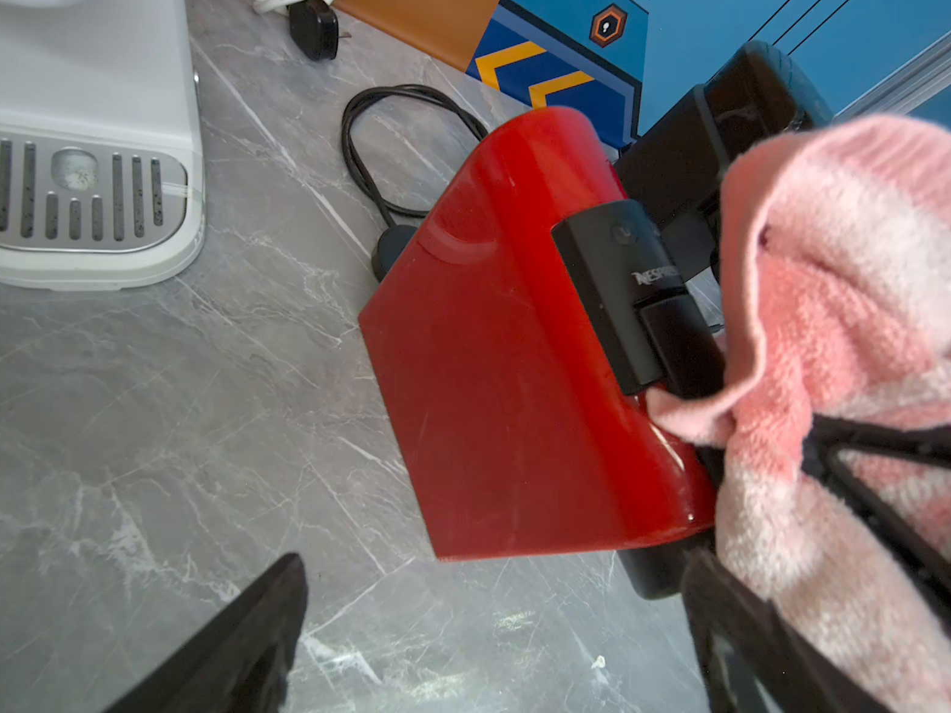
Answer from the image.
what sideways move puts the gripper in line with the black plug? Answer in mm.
162 mm to the left
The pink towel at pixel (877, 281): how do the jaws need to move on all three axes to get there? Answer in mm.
103 mm to the right, 52 mm up and 43 mm forward
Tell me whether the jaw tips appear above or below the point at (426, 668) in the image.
above
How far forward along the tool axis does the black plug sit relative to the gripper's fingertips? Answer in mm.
377 mm
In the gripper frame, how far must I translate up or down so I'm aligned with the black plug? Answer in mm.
153 mm up
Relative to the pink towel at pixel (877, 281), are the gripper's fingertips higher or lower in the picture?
lower
